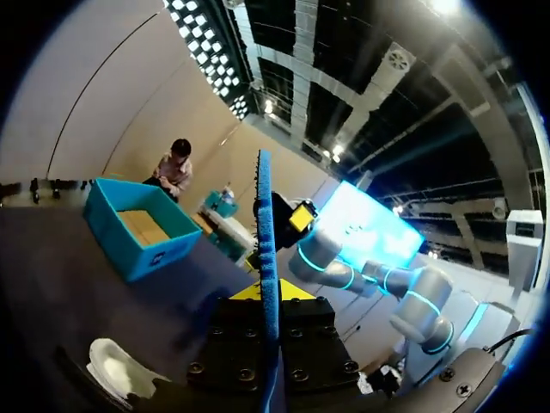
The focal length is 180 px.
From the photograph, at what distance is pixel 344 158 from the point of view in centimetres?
584.4

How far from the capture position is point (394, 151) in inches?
152.29

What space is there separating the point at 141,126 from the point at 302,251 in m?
2.029

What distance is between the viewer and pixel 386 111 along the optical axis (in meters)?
3.131

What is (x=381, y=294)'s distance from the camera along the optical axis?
190.8 cm

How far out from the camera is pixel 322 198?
7.237 ft

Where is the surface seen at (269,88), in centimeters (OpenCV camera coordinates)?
(-12.8, -418.6, 520.5)

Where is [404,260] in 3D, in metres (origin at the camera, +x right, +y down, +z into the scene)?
(1.186, 0.447, 1.288)

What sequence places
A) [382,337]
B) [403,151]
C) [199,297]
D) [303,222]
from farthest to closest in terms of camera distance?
[403,151]
[382,337]
[199,297]
[303,222]

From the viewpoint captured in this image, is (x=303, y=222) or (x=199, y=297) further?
(x=199, y=297)

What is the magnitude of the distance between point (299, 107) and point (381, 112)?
9.160ft

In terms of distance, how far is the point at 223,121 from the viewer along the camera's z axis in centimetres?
250.5

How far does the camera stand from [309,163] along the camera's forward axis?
7.613ft

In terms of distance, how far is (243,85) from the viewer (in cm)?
542.1

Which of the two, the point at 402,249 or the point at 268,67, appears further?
the point at 268,67

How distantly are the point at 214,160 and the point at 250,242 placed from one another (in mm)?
1483

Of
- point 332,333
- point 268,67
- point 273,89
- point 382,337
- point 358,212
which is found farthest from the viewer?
point 273,89

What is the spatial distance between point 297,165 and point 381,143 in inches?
132.09

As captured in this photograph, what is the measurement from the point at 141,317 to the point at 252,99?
7576mm

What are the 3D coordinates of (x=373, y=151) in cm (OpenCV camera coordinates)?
(295.0, -173.3, 457.6)

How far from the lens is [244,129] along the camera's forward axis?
2600 millimetres

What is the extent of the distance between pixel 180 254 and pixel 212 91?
2218mm

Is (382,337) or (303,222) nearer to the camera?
(303,222)
